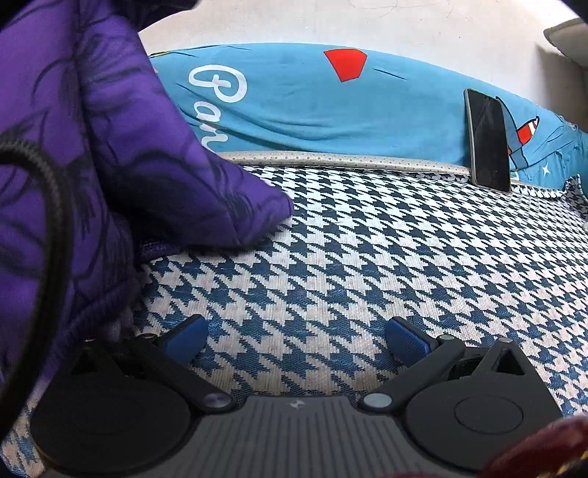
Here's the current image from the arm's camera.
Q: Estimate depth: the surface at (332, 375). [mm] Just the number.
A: 126
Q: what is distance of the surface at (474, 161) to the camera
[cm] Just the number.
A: 30.7
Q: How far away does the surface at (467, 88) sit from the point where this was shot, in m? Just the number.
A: 0.305
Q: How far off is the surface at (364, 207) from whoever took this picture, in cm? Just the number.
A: 24.2
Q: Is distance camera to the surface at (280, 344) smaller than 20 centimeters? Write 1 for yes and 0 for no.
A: 1
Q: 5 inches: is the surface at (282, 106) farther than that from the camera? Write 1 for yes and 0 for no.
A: 1
